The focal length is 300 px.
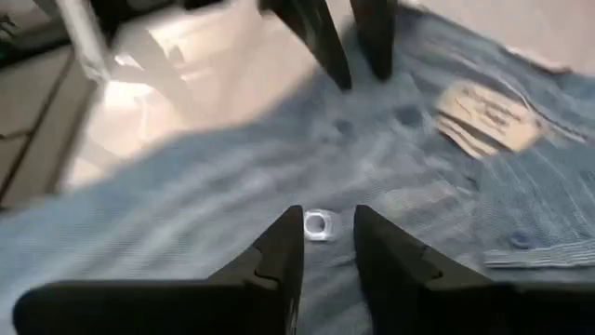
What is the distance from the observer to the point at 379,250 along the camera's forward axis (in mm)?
77

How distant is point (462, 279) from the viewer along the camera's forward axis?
58mm

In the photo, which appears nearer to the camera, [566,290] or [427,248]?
[566,290]

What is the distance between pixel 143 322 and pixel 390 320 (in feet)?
0.19

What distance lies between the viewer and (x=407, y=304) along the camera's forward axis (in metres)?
0.06

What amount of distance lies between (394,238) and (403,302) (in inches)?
0.66

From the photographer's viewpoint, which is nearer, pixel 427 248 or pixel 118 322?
pixel 118 322

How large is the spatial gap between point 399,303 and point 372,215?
0.103 ft

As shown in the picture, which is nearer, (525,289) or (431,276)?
(525,289)

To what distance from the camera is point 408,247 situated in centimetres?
7.2

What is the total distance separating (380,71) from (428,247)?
5.72 inches

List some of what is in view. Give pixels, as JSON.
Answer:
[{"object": "small white button", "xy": [318, 225]}]

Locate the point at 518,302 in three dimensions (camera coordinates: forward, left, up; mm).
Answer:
(35, -26, -16)

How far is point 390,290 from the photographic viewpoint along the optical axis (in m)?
0.07

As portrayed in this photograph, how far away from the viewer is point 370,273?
86 mm

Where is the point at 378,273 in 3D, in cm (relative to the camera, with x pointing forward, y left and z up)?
(7.9, -2.1, -2.7)

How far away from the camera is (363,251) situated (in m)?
0.09

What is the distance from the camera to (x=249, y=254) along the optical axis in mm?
69
